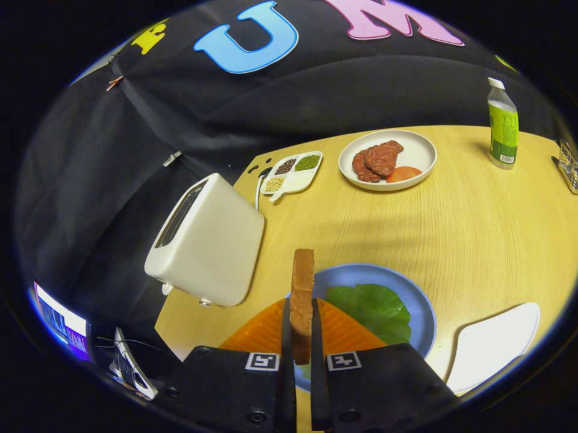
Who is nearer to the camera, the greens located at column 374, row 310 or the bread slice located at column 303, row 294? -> bread slice
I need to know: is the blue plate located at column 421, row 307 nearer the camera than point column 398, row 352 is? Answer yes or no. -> No
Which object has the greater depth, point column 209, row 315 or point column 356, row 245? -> point column 209, row 315
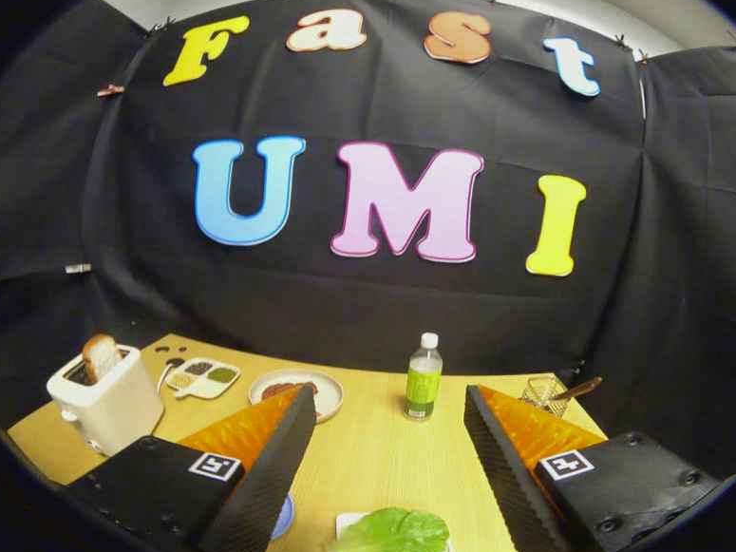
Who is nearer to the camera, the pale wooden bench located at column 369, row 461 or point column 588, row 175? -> pale wooden bench located at column 369, row 461
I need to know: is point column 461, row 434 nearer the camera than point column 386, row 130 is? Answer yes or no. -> Yes
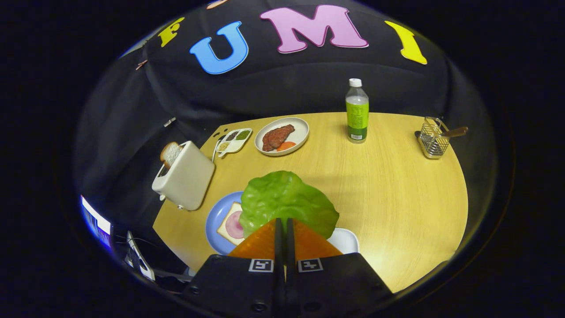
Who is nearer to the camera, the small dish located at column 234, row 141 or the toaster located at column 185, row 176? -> toaster
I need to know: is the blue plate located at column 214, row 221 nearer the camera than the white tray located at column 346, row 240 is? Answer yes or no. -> No
